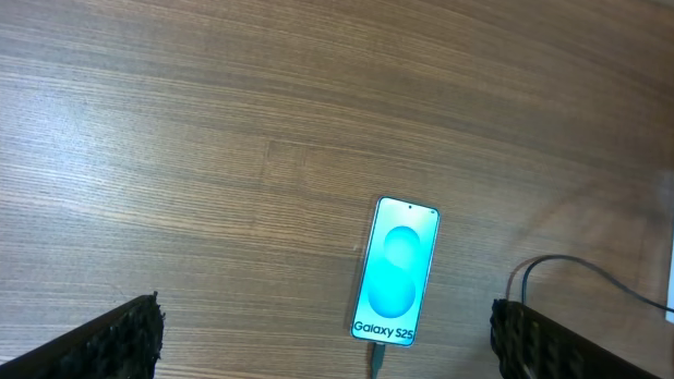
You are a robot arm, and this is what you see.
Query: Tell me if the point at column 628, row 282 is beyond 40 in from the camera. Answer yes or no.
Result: No
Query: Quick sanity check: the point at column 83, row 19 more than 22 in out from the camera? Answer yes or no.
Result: No
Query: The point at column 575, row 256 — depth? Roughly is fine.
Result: About 17 in
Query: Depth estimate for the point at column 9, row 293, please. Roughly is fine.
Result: About 11 in
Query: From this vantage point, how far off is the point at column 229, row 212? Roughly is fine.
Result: About 13 in
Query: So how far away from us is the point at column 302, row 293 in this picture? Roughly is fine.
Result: About 14 in
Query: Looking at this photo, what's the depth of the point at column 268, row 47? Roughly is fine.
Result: About 14 in
